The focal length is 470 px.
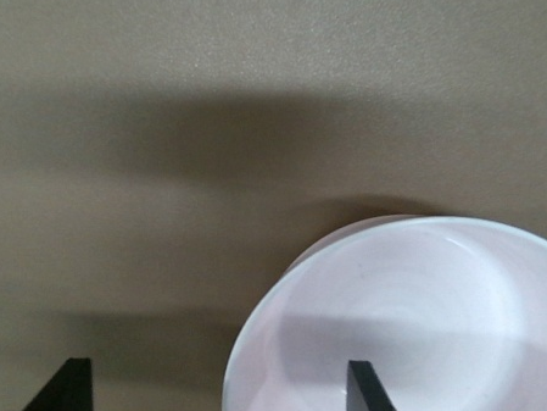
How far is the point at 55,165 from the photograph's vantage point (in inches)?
6.77

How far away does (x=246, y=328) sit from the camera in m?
0.150

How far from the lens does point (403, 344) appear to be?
189 millimetres

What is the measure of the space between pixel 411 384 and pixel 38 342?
15.2 centimetres

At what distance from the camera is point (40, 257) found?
0.593 feet

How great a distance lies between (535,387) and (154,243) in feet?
0.492

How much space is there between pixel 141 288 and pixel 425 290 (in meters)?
0.110

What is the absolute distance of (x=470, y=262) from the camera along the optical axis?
0.180m

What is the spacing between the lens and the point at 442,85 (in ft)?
0.543

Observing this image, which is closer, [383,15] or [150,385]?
[383,15]

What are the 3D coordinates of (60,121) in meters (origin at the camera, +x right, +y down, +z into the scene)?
(-0.078, -0.031, 0.168)

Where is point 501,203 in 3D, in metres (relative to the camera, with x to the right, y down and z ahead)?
(0.083, -0.001, 0.176)

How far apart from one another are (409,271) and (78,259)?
12.7 cm

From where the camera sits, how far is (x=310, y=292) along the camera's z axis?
18.3 centimetres

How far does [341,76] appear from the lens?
16.5 cm

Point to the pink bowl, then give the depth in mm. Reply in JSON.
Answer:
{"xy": [441, 325], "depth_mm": 187}

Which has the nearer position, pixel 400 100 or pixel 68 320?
pixel 400 100
